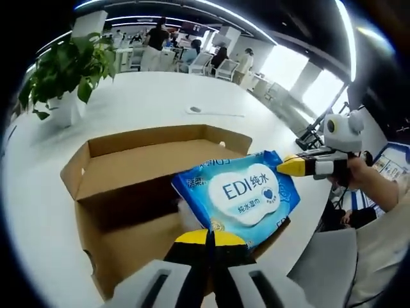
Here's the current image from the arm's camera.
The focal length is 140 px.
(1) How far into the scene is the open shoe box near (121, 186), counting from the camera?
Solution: about 13.8 centimetres
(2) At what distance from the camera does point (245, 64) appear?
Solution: about 241.7 centimetres
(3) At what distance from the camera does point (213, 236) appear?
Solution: about 9.8 centimetres
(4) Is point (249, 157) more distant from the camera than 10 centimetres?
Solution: yes
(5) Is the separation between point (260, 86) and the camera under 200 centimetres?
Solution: no
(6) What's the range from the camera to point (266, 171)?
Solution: about 18.9 centimetres
